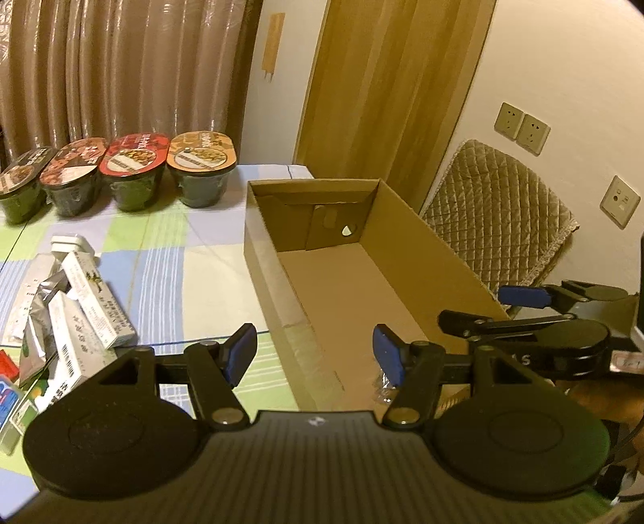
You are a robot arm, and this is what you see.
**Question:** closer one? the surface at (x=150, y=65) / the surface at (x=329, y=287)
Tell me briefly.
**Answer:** The surface at (x=329, y=287) is closer to the camera.

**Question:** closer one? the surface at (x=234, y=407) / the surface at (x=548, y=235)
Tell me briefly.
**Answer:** The surface at (x=234, y=407) is closer to the camera.

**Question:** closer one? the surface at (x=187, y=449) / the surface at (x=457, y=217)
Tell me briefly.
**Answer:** The surface at (x=187, y=449) is closer to the camera.

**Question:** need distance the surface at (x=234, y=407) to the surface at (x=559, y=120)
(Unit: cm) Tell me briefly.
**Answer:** Best guess: 83.5 centimeters.

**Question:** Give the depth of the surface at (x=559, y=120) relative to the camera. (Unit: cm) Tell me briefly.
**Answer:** The depth is 49.6 centimeters.

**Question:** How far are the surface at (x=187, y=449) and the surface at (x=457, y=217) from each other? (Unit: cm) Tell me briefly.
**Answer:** Roughly 86.9 centimeters.

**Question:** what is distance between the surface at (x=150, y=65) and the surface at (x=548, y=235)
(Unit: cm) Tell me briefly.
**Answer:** Approximately 161.5 centimeters.

